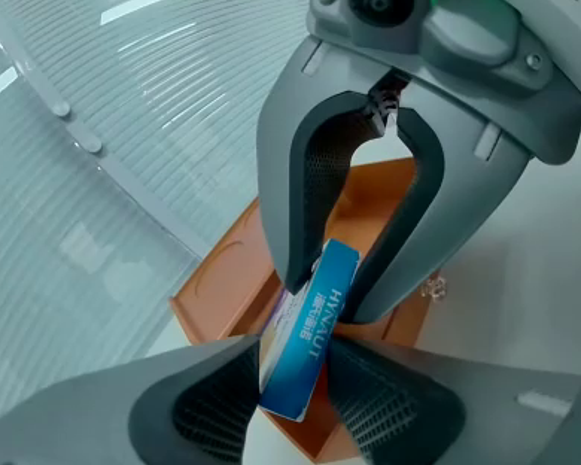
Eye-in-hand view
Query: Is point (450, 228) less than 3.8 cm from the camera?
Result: No
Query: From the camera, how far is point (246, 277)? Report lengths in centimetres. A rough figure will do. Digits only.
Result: 22
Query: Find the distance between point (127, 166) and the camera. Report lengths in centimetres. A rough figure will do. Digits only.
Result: 39
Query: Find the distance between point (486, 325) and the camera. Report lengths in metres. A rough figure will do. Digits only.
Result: 0.12
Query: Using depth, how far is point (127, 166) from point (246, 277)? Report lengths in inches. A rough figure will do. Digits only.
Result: 15
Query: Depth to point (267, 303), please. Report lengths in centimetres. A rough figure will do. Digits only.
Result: 20
